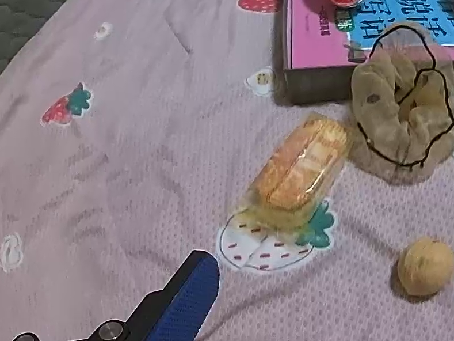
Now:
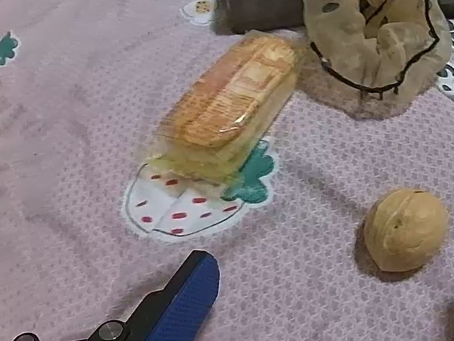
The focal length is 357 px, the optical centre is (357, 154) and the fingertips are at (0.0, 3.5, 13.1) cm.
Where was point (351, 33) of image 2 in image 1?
[388, 118]
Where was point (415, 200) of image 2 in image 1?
[432, 248]
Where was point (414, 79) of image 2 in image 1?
[436, 154]
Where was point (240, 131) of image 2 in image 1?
[311, 197]
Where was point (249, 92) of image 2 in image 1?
[315, 167]
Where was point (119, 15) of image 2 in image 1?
[188, 80]
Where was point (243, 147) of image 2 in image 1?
[312, 207]
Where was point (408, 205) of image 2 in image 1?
[428, 251]
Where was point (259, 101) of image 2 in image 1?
[323, 175]
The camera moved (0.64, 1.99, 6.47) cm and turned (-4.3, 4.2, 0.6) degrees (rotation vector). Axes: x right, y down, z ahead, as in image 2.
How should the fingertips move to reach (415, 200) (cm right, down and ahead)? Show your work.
Match in image 1: (432, 248)
Lens distortion: too large to triangulate
Estimated depth ≈ 13.7 cm
Right of the camera = (x − centre x) × depth / focal length = (415 − 357) × 13.7 / 357 = 2.2 cm
Down from the camera = (y − centre y) × depth / focal length = (200 − 154) × 13.7 / 357 = 1.8 cm
From the fingertips = (right, down, depth) − fingertips = (2.2, 1.8, 13.7) − (0.0, 3.5, 13.1) = (2.2, -1.7, 0.6) cm
Would closing now pinch that exact spot? maybe
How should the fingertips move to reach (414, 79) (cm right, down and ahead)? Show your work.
Match in image 1: (436, 154)
Lens distortion: small
Corrected for the turn = (436, 154) rotated by (4.3, -4.2, -0.6) degrees = (409, 127)
Shift in y = 127 − 79 = 48 px
Pixels from centre = 127 − 154 = -27 px
Depth = (focal length × move down − pixels from centre × move ahead) / shift = (357 × 1.99 − (-27) × 6.47) / 48 = (710.43 − (-174.69)) / 48 = 885.12 / 48 = 18.4 cm
Right of the camera = (x − centre x) × depth / focal length = (414 − 357) × 18.4 / 357 = 2.9 cm
Down from the camera = (y − centre y) × depth / focal length = (79 − 154) × 18.4 / 357 = -3.9 cm
From the fingertips = (right, down, depth) − fingertips = (2.9, -3.9, 18.4) − (0.0, 3.5, 13.1) = (2.9, -7.4, 5.3) cm
Would closing now pinch that exact spot? no
